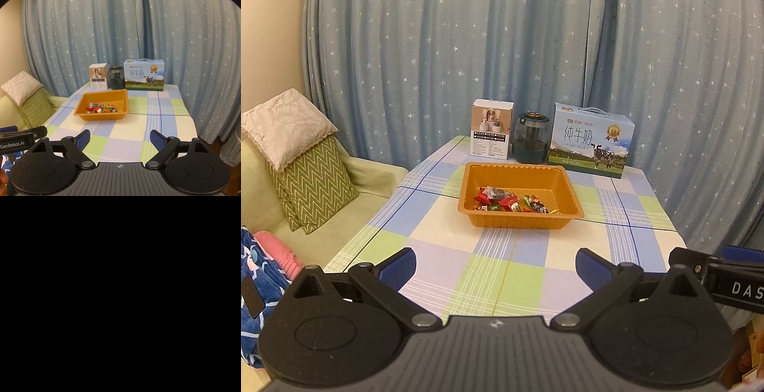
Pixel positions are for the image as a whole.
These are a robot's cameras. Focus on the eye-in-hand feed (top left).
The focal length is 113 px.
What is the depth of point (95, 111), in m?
0.582
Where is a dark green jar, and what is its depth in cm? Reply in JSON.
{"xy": [116, 77], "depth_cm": 79.7}
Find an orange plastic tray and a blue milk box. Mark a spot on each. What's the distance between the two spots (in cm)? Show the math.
Orange plastic tray: pixel (125, 98), depth ~ 61.3 cm
Blue milk box: pixel (143, 75), depth ~ 74.1 cm
Offset across the image ~ 21.1 cm
Depth offset = 74.1 - 61.3 = 12.8 cm
Distance = sqrt(offset across the image**2 + depth offset**2) = sqrt(21.1**2 + 12.8**2) = 24.7 cm
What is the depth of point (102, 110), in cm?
58.8
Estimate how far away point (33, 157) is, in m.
0.050
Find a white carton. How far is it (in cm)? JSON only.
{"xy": [99, 77], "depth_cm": 82.4}
